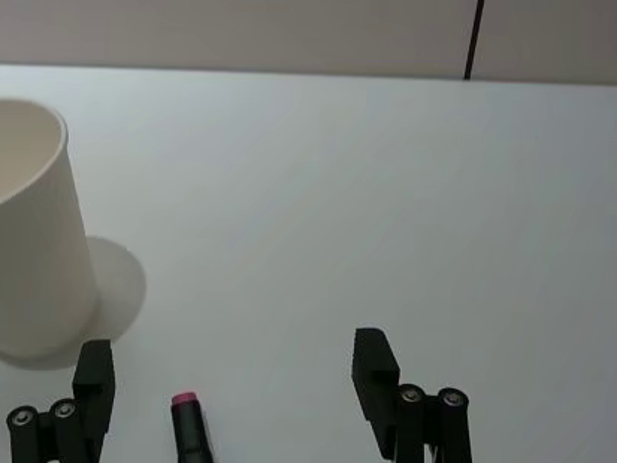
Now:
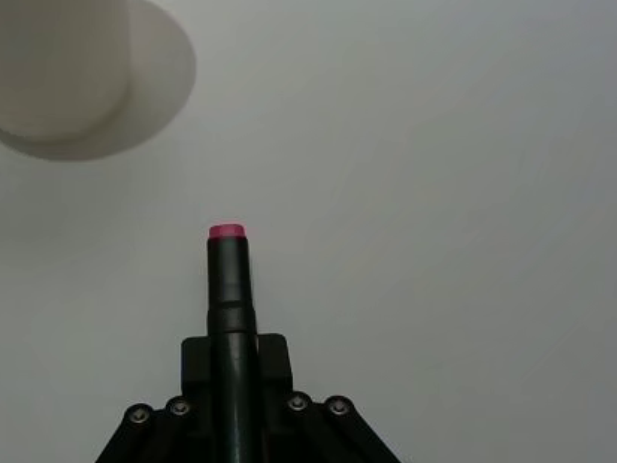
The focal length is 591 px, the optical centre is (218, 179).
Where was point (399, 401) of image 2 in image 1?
out of view
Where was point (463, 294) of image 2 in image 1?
hidden
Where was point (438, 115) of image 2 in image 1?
[326, 280]
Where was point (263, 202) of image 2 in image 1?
[207, 370]
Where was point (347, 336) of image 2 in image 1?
[282, 459]
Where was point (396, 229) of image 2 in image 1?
[307, 370]
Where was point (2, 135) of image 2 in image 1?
[9, 357]
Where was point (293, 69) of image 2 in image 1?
[217, 267]
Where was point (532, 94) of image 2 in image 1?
[391, 250]
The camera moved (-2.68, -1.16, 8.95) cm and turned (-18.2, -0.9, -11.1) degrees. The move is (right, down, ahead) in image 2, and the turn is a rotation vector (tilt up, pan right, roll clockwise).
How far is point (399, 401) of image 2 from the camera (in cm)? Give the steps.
Same point in image 1: out of view, so can't triangulate
Depth by eye ≈ 18.6 cm
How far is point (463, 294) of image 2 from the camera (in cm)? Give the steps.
Same point in image 1: hidden, so can't triangulate
Depth by eye ≈ 20.3 cm
